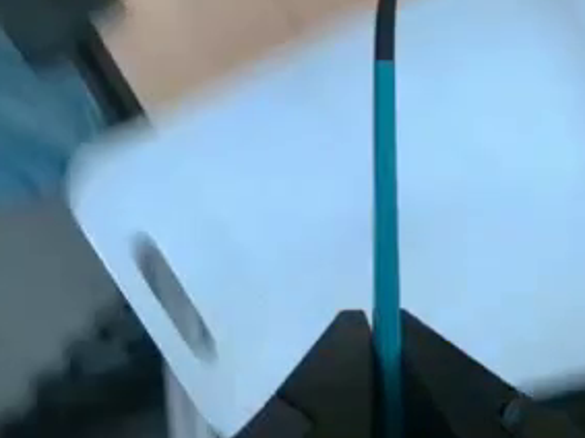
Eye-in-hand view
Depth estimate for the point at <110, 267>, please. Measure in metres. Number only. 0.256
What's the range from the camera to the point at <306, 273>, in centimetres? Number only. 28.5
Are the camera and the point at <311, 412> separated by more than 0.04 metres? Yes
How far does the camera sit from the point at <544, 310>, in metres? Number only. 0.226
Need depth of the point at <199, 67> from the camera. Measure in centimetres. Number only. 28.9
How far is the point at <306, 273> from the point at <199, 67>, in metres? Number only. 0.100
